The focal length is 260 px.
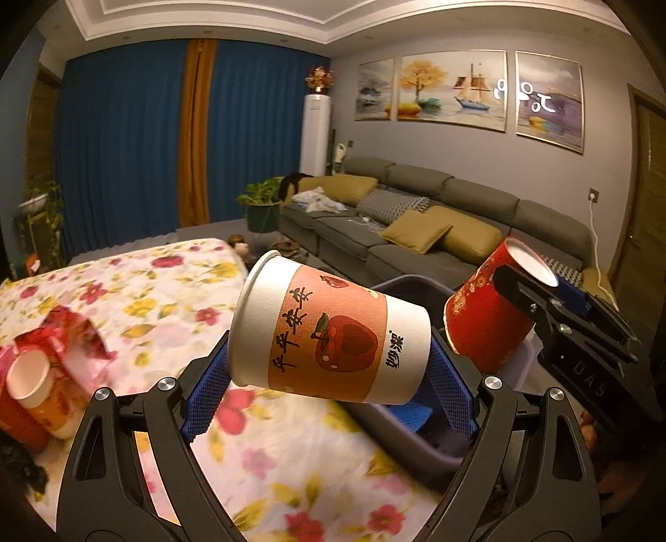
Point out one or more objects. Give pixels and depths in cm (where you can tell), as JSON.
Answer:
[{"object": "red cup", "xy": [487, 317], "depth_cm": 14.0}, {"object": "black bag", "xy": [17, 467]}, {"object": "floral tablecloth", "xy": [175, 300], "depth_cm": 35.4}, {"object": "orange apple band", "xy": [329, 329]}, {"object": "bin", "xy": [412, 288], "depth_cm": 37.9}, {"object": "red wrapper", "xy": [71, 329]}]

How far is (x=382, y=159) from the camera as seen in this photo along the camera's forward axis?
102.77 inches

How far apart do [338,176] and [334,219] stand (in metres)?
0.847

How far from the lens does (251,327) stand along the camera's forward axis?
87mm

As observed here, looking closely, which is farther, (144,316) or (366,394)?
(144,316)

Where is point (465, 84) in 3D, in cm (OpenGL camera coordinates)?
(120.8, 161.3, -158.1)

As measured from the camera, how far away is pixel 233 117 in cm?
250.0

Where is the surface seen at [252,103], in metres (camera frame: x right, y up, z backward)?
(-0.956, 1.982, -2.547)

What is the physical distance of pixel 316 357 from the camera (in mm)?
90

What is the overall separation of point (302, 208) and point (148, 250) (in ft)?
6.045

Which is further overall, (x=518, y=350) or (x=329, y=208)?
(x=329, y=208)

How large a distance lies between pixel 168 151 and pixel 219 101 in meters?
0.838

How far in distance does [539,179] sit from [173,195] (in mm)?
3576

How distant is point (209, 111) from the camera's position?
2.305 meters

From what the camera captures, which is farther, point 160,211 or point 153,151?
point 160,211

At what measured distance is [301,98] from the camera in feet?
9.388

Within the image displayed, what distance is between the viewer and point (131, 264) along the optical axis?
437 millimetres

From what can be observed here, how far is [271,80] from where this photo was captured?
2533 millimetres
